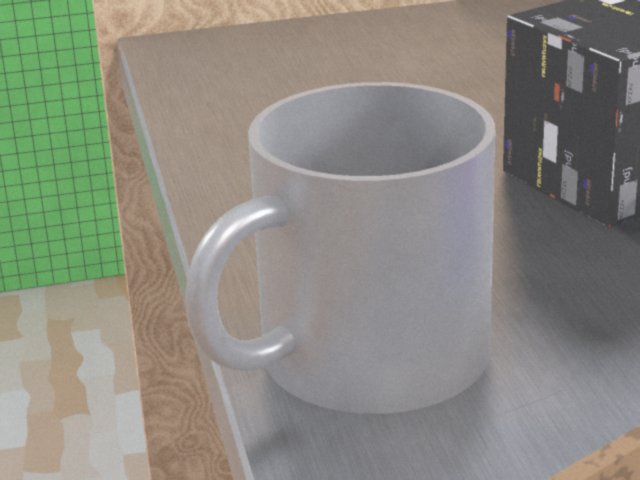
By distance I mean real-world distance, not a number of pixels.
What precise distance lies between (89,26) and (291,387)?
1.423 meters

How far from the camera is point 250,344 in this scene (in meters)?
0.445

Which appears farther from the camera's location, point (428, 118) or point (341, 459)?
point (428, 118)

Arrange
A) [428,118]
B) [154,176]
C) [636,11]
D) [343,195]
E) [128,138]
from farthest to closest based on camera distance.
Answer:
[128,138] > [154,176] > [636,11] > [428,118] > [343,195]

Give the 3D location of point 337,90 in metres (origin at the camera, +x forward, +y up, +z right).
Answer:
(0.482, 0.052, 0.006)

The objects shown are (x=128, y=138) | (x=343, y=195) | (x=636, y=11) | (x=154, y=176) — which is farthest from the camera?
(x=128, y=138)

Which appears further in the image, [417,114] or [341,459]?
[417,114]

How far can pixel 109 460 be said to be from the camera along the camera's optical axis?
160.5cm

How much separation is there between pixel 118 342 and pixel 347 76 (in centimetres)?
116.6

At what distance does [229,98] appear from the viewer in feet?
2.312

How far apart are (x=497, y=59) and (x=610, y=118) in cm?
20.4

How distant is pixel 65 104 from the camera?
1.858 m

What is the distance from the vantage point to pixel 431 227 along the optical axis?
426 millimetres

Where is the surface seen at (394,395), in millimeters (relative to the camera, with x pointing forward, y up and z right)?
(451, -51, 24)

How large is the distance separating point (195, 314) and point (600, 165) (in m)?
0.208

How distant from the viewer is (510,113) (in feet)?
1.960

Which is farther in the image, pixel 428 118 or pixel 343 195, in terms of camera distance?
pixel 428 118

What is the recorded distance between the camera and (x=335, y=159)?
0.494 meters

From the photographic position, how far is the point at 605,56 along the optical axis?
0.535 m

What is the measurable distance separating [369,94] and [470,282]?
0.267 ft

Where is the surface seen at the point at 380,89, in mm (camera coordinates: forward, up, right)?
(483, 53, 21)

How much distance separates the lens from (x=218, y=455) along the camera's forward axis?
943 mm

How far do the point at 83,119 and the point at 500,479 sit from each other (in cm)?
151.9
